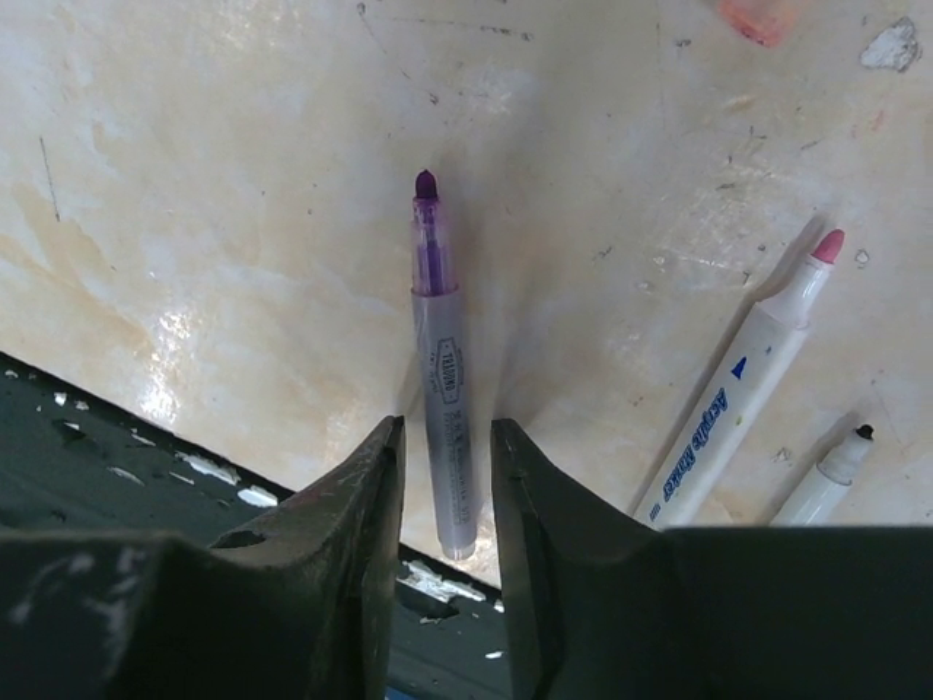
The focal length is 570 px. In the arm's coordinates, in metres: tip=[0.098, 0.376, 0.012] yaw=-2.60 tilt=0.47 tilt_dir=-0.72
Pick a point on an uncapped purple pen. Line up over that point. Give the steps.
Uncapped purple pen: at (439, 336)
Where the gripper would land: (452, 432)
Offset right in the image ≈ -0.001 m
Offset up in the image ≈ 0.031 m
Image right, in the arm's axes = (cos(yaw), sin(yaw)) = (cos(-2.60), sin(-2.60)) = (-0.857, -0.516)
Image up, in the arm's axes = (-sin(yaw), cos(yaw)) = (0.516, -0.857)
Move = offset right × image right + offset up × image up = -0.001 × (-0.857, -0.516) + 0.031 × (0.516, -0.857) = (0.017, -0.026) m
Target = tip + move = (0.098, 0.376) + (0.017, -0.026) = (0.115, 0.350) m
Length of the move = √(0.017² + (-0.026)²) = 0.031 m
Lined up already (within 0.02 m)? 0.031 ≥ 0.02, so no
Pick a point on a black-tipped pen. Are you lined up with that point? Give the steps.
Black-tipped pen: at (825, 476)
Where the gripper would land: (452, 432)
Offset right in the image ≈ 0.092 m
Offset up in the image ≈ -0.003 m
Image right, in the arm's axes = (cos(yaw), sin(yaw)) = (cos(-2.60), sin(-2.60)) = (-0.857, -0.516)
Image up, in the arm's axes = (-sin(yaw), cos(yaw)) = (0.516, -0.857)
Move = offset right × image right + offset up × image up = 0.092 × (-0.857, -0.516) + (-0.003) × (0.516, -0.857) = (-0.080, -0.045) m
Target = tip + move = (0.098, 0.376) + (-0.080, -0.045) = (0.018, 0.331) m
Length of the move = √((-0.080)² + (-0.045)²) = 0.092 m
Lined up (within 0.02 m)? 0.092 ≥ 0.02, so no
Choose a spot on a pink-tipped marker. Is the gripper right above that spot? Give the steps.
Pink-tipped marker: at (745, 394)
Where the gripper would land: (452, 432)
Offset right in the image ≈ 0.067 m
Offset up in the image ≈ 0.020 m
Image right, in the arm's axes = (cos(yaw), sin(yaw)) = (cos(-2.60), sin(-2.60)) = (-0.857, -0.516)
Image up, in the arm's axes = (-sin(yaw), cos(yaw)) = (0.516, -0.857)
Move = offset right × image right + offset up × image up = 0.067 × (-0.857, -0.516) + 0.020 × (0.516, -0.857) = (-0.047, -0.052) m
Target = tip + move = (0.098, 0.376) + (-0.047, -0.052) = (0.051, 0.324) m
Length of the move = √((-0.047)² + (-0.052)²) = 0.070 m
Lined up (within 0.02 m)? 0.070 ≥ 0.02, so no
